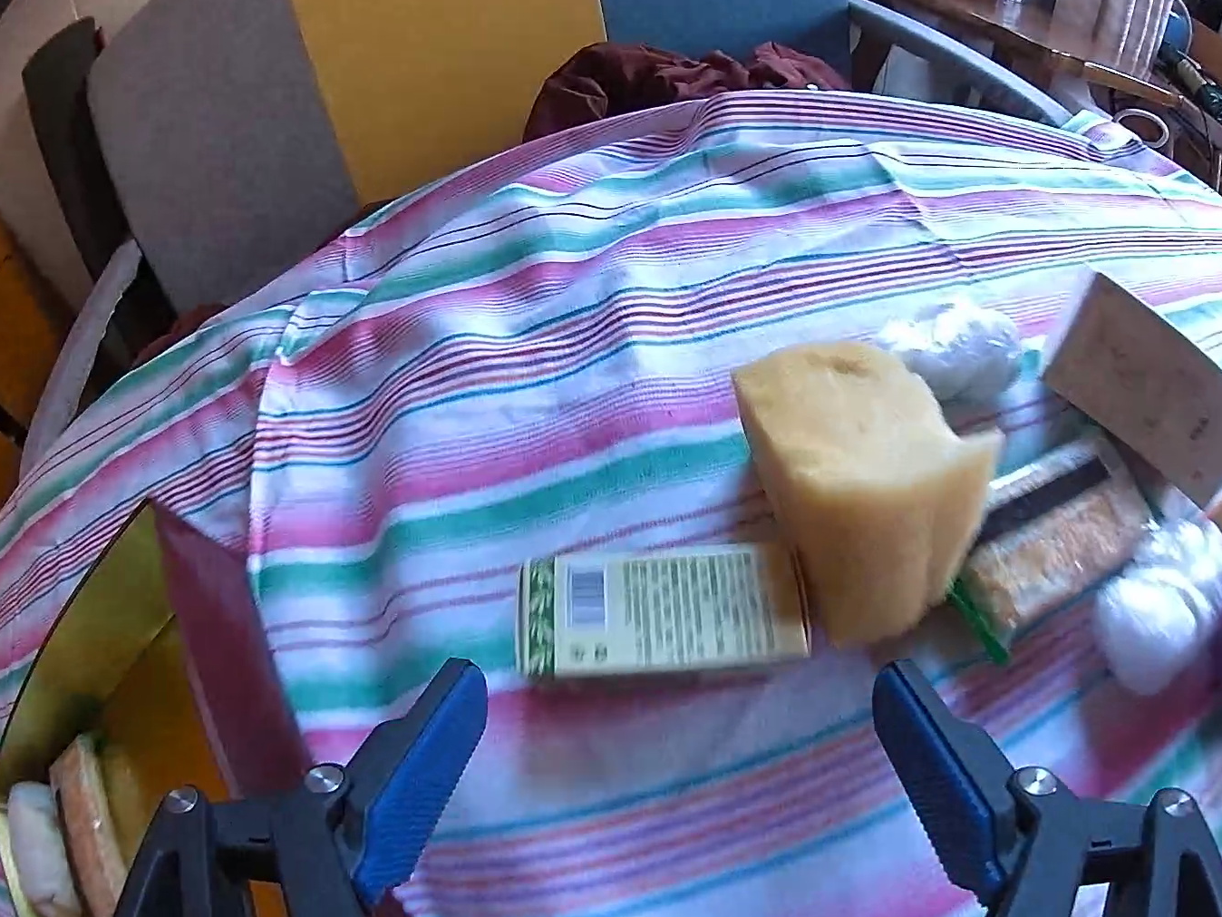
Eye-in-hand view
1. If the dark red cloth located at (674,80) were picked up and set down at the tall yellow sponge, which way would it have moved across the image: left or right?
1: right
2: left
1
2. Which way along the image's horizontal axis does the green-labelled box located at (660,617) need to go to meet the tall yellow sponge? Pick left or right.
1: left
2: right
2
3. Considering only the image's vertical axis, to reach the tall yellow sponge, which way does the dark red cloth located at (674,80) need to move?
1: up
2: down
2
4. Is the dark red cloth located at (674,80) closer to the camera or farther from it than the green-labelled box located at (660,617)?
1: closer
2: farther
2
